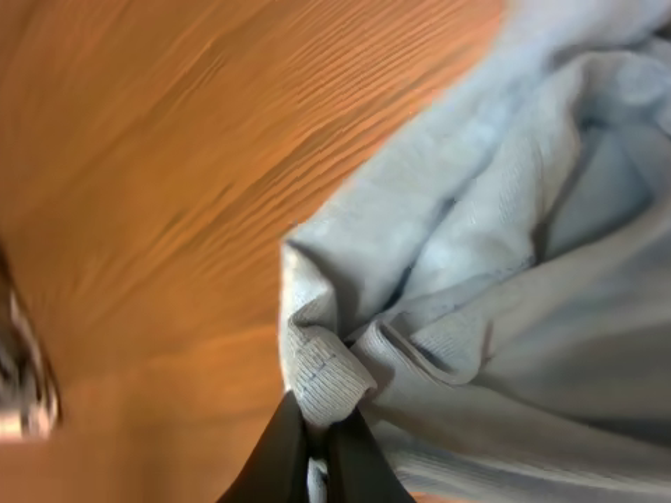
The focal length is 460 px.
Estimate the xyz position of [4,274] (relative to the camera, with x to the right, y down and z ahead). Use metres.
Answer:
(-0.436, 0.030, 0.575)

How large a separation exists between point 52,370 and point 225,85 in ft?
1.515

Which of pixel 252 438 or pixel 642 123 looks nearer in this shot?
pixel 642 123

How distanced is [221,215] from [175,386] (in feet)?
0.660

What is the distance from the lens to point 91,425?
563 mm

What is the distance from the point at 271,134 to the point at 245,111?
0.099ft

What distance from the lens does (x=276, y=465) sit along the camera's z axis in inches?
2.46

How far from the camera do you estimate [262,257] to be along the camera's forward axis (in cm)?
37.7

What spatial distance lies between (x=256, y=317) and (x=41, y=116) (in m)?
0.328

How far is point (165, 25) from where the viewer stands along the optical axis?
1.206ft

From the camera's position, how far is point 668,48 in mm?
210

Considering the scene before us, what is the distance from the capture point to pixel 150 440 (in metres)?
0.510

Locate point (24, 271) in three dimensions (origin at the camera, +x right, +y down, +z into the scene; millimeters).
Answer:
(-394, 26, 554)

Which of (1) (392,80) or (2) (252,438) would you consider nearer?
(1) (392,80)

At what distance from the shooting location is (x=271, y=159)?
351mm

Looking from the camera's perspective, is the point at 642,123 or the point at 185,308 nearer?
the point at 642,123

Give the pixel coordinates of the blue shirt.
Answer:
(544, 252)

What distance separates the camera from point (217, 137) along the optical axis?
36.9 centimetres
